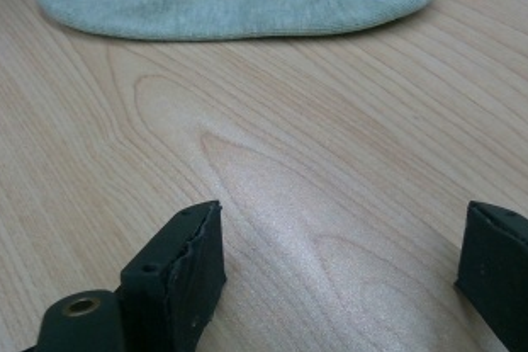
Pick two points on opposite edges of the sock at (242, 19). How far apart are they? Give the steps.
True span ~ 14.7 cm
Endpoints: (55, 19), (393, 19)
Span in the image = 393 - 55 = 338 px
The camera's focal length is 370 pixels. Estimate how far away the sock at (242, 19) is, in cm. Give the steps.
Distance from the camera = focal length * true span / span in the image = 370 * 14.7 / 338 = 16.1 cm
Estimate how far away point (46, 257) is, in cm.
10.9
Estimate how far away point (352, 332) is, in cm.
9.7
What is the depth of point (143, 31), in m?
0.158
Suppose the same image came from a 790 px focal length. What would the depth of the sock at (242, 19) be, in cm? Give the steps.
Distance from the camera = focal length * true span / span in the image = 790 * 14.7 / 338 = 34.4 cm
